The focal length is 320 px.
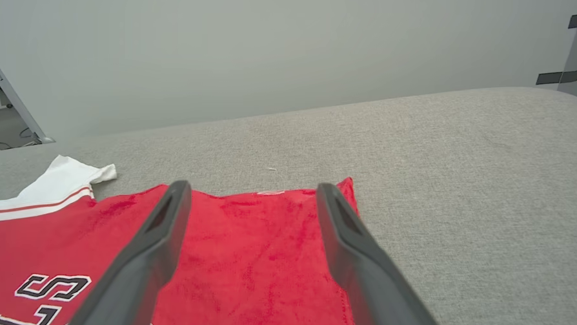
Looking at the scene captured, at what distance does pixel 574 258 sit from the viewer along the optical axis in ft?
0.756

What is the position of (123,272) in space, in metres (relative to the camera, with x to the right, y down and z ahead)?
(-0.037, 0.025, 0.066)

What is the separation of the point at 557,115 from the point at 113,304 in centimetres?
46.5

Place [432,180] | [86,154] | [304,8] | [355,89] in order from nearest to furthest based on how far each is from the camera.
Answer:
1. [432,180]
2. [86,154]
3. [304,8]
4. [355,89]

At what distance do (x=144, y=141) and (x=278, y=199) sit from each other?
267 mm

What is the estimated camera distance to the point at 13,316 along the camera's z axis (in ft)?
0.738

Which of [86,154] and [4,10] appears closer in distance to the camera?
[86,154]

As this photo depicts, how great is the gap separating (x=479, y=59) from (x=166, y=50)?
23.02 inches

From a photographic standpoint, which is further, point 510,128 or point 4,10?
point 4,10

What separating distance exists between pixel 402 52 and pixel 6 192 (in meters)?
0.665

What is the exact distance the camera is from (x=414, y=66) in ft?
1.985

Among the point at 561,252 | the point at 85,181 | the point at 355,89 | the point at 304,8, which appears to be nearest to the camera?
the point at 561,252

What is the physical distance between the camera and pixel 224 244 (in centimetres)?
25.8

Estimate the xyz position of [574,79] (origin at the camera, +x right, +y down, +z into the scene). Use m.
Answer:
(0.486, -0.143, 0.593)

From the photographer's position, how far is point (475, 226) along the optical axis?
25.8cm

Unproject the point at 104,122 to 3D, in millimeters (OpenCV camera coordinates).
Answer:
(-480, -105, 768)

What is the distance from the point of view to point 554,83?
60.2 centimetres

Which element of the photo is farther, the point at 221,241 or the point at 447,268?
the point at 221,241

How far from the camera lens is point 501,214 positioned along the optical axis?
0.869 feet

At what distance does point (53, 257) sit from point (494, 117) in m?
0.485

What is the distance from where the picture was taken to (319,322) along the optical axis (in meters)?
0.206

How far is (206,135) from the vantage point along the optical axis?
435mm

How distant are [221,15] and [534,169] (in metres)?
0.517
